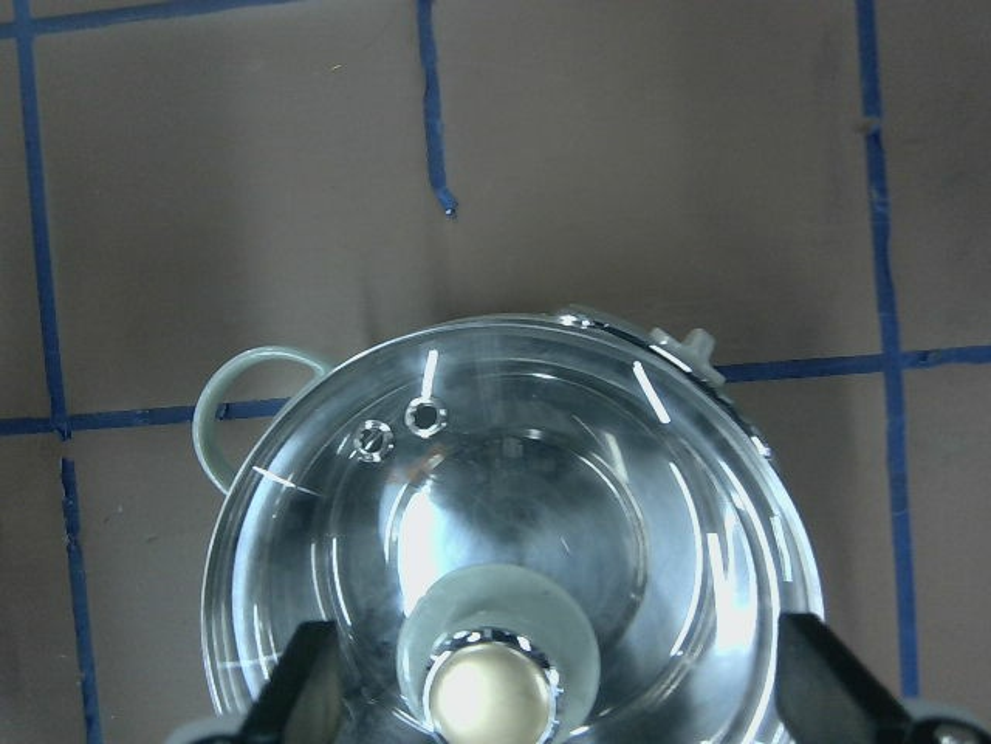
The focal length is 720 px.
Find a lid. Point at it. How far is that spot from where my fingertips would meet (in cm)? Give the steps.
Where the fingertips would meet: at (551, 631), depth ≈ 16.0 cm
Lid: at (552, 448), depth ≈ 35.6 cm
Ahead = object depth - fingertip depth = 35.6 - 16.0 = 19.6 cm
Right of the fingertips ≈ 1.5 cm
Down from the fingertips ≈ -2.0 cm
Straight-line distance = √(ahead² + right² + down²) = √(19.6² + 1.5² + (-2.0)²) = 19.8 cm
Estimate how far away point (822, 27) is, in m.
0.392
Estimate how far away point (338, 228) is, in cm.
41.7
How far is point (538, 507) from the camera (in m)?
0.367
